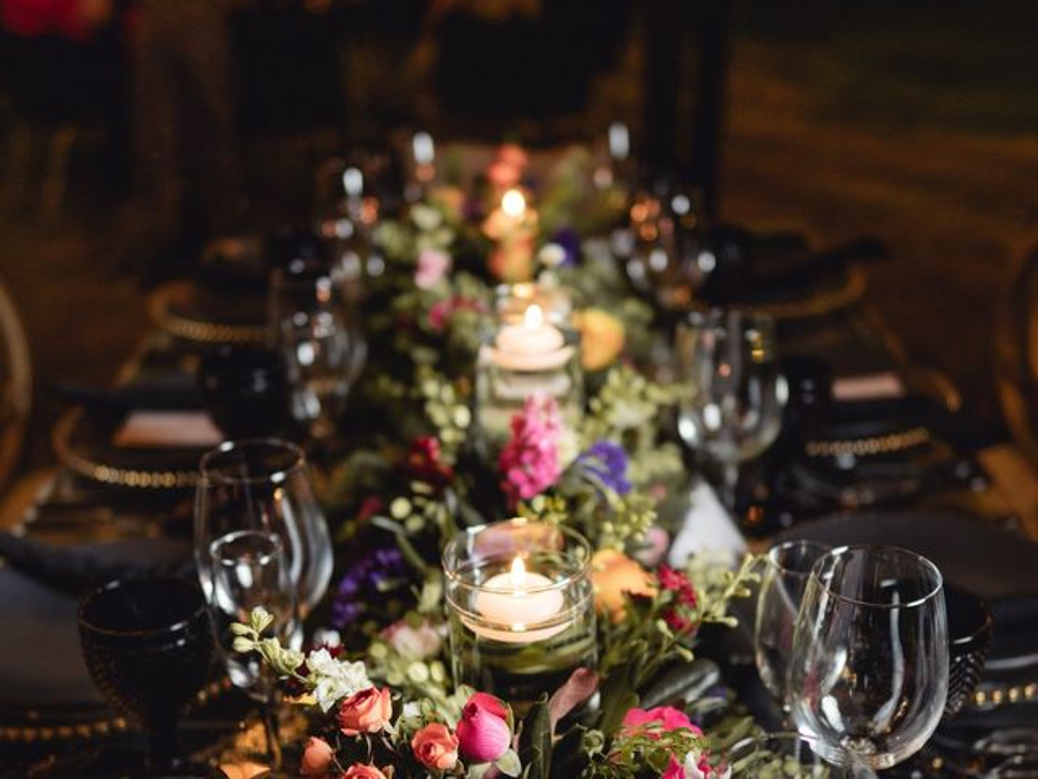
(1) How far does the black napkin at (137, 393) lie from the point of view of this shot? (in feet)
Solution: 7.0 feet
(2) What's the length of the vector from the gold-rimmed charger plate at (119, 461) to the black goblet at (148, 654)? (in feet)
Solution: 2.1 feet
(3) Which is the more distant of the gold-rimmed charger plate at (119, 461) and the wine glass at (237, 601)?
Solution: the gold-rimmed charger plate
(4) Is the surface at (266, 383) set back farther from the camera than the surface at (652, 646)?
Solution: yes
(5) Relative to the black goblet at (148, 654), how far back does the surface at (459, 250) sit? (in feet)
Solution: 3.0 feet
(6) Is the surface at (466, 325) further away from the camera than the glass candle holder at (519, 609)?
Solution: yes
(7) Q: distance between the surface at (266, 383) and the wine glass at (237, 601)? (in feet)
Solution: 1.6 feet
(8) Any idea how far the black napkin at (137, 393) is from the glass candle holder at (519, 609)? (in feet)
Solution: 2.9 feet
